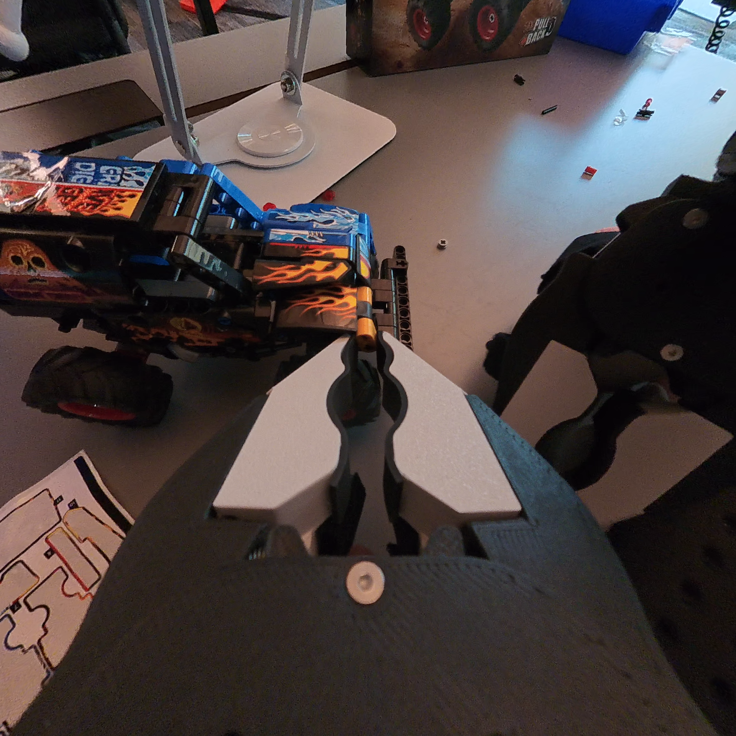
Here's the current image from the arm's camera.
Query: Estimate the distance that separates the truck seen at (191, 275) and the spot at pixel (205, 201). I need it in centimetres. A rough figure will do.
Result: Looks like 3 cm.
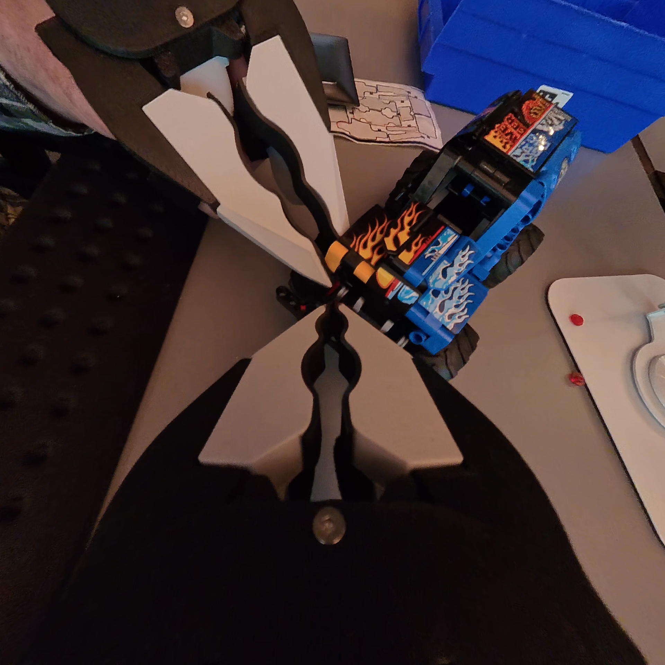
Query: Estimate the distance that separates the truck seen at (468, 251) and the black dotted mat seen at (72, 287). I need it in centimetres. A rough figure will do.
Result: Looks like 22 cm.
